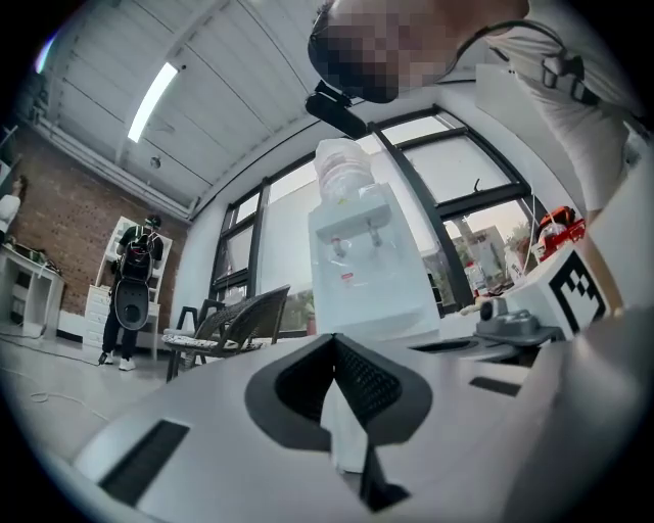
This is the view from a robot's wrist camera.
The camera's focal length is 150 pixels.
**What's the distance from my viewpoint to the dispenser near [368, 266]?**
1.4 feet

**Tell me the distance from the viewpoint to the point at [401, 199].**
3.7 feet

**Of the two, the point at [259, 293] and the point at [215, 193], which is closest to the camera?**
The point at [259, 293]

